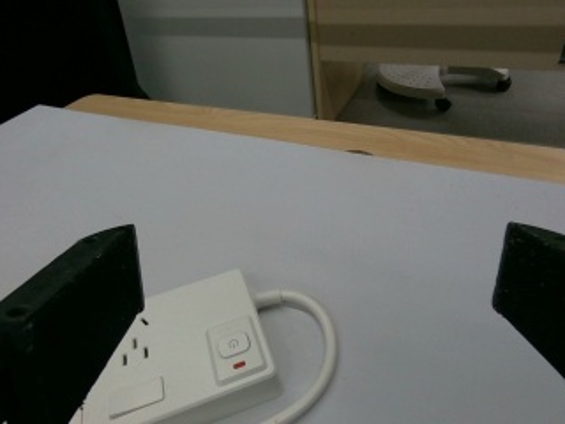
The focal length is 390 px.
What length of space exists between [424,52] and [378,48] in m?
0.149

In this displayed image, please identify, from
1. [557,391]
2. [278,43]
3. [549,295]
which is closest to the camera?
[549,295]

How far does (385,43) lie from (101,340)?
1379mm

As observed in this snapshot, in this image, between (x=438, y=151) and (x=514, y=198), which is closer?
(x=514, y=198)

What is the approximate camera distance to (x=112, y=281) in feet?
0.265

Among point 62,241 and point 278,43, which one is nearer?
point 62,241

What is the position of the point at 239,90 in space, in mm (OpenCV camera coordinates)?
(-180, -506, 1603)

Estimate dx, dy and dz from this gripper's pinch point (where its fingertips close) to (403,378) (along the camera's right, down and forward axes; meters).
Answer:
(0.061, 0.090, 0.109)

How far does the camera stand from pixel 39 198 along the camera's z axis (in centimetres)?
41.8

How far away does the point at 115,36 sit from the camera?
1278 mm

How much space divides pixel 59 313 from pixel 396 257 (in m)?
0.259

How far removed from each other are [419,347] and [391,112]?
1.603m

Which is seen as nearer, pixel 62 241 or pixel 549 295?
pixel 549 295

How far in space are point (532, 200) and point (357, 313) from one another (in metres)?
0.187

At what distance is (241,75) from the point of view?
155.2 centimetres

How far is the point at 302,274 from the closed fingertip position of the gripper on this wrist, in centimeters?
18.2

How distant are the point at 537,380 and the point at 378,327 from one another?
0.294ft

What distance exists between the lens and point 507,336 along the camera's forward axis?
23.2 cm

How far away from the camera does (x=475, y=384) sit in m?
0.214

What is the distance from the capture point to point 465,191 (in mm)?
337

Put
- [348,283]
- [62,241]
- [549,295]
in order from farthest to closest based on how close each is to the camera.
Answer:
[62,241]
[348,283]
[549,295]

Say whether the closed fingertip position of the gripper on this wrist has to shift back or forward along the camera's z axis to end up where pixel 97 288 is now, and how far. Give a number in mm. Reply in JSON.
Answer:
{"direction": "back", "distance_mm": 36}

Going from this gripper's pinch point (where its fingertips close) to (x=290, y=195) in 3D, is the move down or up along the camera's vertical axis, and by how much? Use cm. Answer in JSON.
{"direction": "up", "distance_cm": 2.2}

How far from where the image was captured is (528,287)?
84 mm

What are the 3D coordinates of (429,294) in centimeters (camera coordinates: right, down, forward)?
(10.1, 5.6, 26.2)

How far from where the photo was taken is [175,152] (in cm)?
45.6

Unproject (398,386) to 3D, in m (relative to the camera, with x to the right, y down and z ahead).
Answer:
(0.066, 0.099, 0.218)
